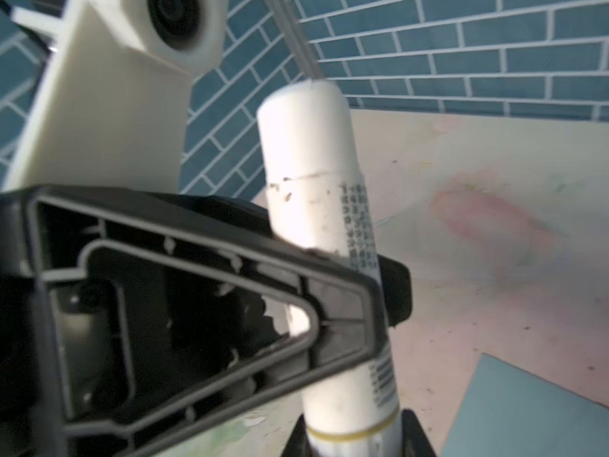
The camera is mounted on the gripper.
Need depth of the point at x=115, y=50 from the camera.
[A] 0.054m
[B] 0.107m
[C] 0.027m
B
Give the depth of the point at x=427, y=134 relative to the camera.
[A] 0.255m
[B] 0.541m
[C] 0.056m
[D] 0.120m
B
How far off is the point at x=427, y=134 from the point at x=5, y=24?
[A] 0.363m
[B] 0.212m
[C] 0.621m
C
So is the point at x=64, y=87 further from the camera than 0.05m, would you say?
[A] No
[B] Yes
B
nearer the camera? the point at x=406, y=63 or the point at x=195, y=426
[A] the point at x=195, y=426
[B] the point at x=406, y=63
A
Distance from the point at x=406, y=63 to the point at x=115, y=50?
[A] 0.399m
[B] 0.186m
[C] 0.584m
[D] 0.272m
C
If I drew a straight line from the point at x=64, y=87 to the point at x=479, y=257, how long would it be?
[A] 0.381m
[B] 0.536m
A
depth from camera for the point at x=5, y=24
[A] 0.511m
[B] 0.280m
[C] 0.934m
A
